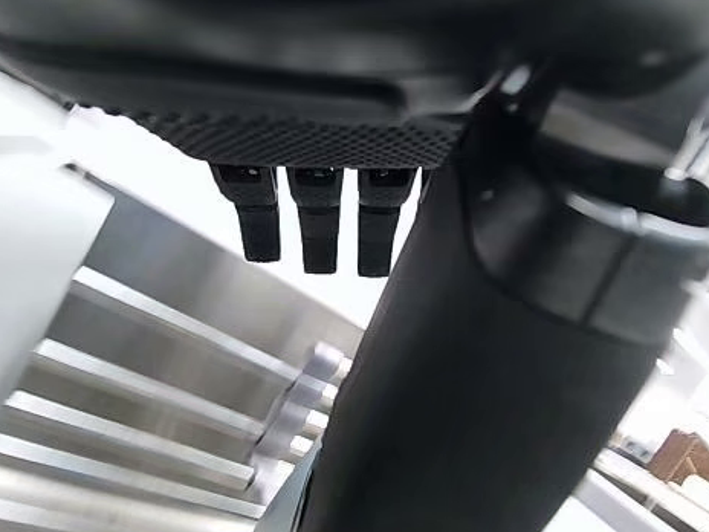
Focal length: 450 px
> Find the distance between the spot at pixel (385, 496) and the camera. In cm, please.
5.9
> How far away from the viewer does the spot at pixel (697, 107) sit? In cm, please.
4.7
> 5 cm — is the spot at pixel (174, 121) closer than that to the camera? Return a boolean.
false
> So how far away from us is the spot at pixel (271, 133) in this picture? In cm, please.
7.3
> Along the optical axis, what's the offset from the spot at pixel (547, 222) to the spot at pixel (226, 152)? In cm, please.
3.4
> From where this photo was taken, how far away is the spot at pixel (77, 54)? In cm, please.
4.8
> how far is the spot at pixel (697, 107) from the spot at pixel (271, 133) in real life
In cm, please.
5.4
